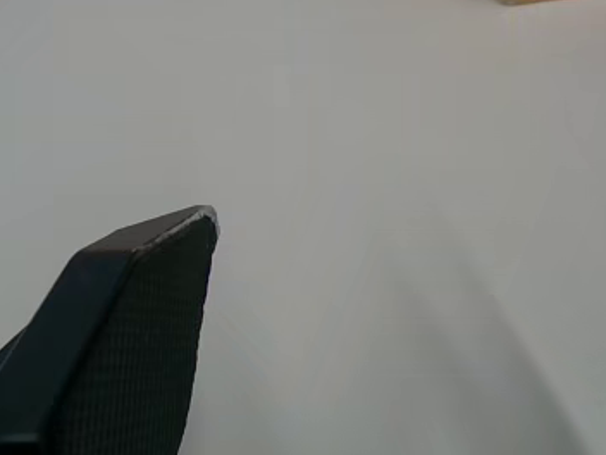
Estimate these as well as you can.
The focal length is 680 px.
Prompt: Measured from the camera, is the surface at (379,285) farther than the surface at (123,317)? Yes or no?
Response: Yes.

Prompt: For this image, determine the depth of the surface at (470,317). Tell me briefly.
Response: Somewhere near 153 millimetres.

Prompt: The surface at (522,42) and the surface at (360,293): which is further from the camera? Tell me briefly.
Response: Farther: the surface at (522,42)

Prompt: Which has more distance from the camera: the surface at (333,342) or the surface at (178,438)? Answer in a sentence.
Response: That's the surface at (333,342).

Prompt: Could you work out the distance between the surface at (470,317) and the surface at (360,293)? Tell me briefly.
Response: approx 26 millimetres

